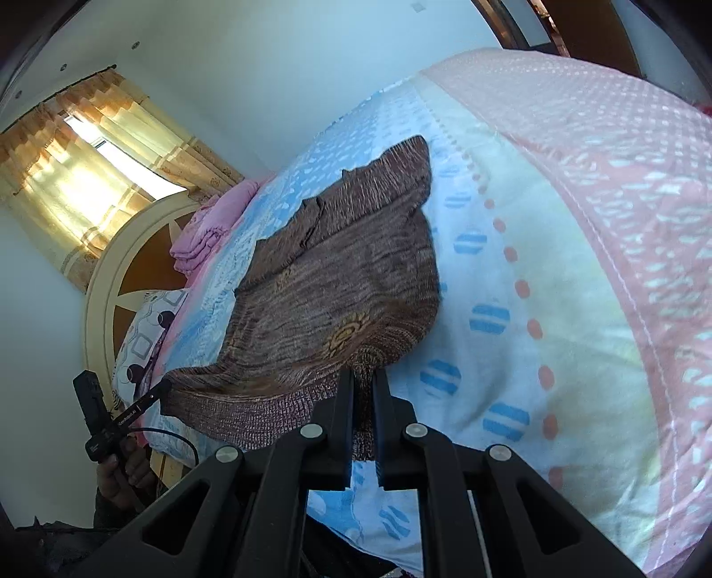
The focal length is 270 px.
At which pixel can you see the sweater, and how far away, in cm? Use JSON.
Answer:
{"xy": [347, 267], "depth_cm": 31.6}

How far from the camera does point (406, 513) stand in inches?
5.92

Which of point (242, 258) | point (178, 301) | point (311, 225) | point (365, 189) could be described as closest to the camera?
point (365, 189)

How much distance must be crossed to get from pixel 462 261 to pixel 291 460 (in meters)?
0.206

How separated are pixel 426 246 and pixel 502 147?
0.180 meters

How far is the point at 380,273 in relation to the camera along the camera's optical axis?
0.271 m

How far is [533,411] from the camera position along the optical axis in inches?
5.21

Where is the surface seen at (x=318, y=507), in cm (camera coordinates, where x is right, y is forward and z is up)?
(-3.6, 19.5, -18.0)

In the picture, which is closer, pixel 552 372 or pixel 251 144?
pixel 552 372

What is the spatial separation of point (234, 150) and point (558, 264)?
8.780 feet

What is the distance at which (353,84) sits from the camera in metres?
1.692

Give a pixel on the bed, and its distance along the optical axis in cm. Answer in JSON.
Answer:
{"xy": [556, 267], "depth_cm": 15.9}

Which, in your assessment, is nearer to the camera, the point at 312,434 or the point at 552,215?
the point at 312,434

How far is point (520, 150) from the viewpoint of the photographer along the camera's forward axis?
0.237 meters

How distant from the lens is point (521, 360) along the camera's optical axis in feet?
0.504

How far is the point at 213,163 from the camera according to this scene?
1691 mm

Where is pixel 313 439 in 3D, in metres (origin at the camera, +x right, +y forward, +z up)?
(-0.013, 0.069, -0.037)

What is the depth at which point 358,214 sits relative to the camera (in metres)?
0.374

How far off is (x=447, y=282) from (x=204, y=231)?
1.330 metres
